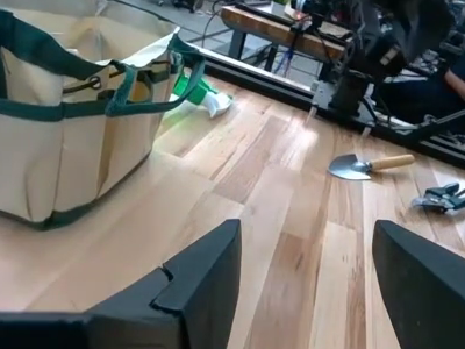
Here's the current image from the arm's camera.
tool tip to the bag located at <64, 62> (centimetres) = 20.1
